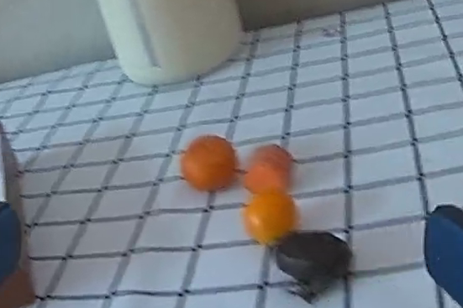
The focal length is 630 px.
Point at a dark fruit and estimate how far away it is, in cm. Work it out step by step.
Pixel: (313, 256)
Opposite edges: (288, 276), (344, 240)
Size in pixels = √((344 - 288)² + (276 - 240)²) = 67 px
True size ≈ 3.4 cm
Distance = focal length × true size / size in pixels = 630 × 3.4 / 67 = 32.0 cm
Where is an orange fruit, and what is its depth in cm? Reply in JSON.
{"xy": [270, 214], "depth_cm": 34.6}
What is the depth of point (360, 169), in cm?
39.9
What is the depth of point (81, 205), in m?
0.452
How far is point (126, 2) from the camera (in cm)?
57.8
